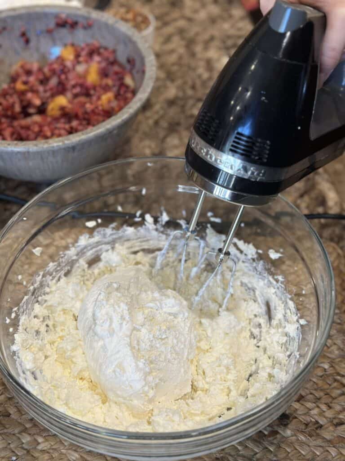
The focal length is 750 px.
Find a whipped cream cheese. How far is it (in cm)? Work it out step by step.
Location: (155, 333)
Edge pixels: (15, 333), (298, 338)
Apparent size = √((298 − 15)² + (338 − 333)²) = 283 px
Physical size ≈ 24.4 cm
Distance = focal length × physical size ÷ apparent size = 750 × 24.4 ÷ 283 = 64.7 cm
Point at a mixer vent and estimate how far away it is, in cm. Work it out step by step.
Location: (250, 147)
Edge pixels: (232, 141), (268, 153)
Apparent size = √((268 − 232)² + (153 − 141)²) = 38 px
Physical size ≈ 2.7 cm
Distance = focal length × physical size ÷ apparent size = 750 × 2.7 ÷ 38 = 53.3 cm
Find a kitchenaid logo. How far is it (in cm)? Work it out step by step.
Location: (226, 160)
Edge pixels: (189, 142), (264, 178)
Apparent size = √((264 − 189)² + (178 − 142)²) = 83 px
Physical size ≈ 6.1 cm
Distance = focal length × physical size ÷ apparent size = 750 × 6.1 ÷ 83 = 55.1 cm
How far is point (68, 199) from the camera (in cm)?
73.3
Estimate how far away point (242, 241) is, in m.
0.750
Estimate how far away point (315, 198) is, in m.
0.841
